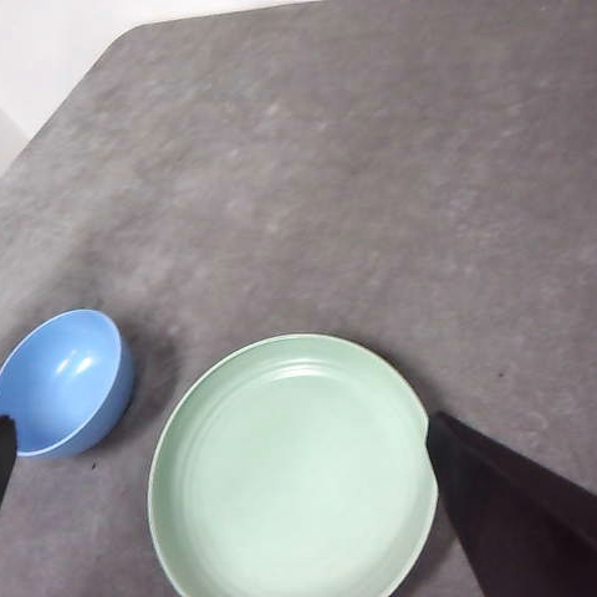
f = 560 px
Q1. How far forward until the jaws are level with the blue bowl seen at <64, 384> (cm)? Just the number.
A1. 35.2

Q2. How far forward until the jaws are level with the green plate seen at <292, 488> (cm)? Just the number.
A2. 19.8

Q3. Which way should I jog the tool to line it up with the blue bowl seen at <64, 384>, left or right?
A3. left

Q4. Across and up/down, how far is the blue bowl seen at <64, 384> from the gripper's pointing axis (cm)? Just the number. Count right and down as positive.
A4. (-14.6, 19.2)

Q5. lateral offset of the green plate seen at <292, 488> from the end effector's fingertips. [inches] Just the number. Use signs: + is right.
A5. 1.9

